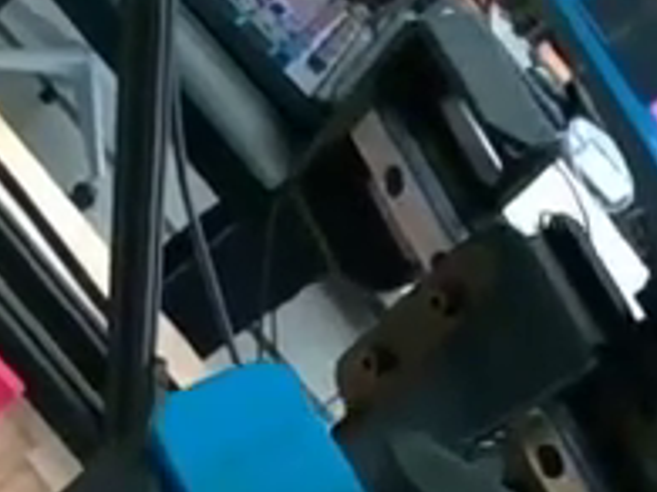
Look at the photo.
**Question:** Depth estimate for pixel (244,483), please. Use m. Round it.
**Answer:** 0.10 m

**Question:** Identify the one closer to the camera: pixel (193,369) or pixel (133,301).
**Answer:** pixel (133,301)

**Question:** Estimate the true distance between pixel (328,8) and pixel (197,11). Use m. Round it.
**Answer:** 0.29 m

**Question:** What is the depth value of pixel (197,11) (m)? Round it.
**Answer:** 0.91 m

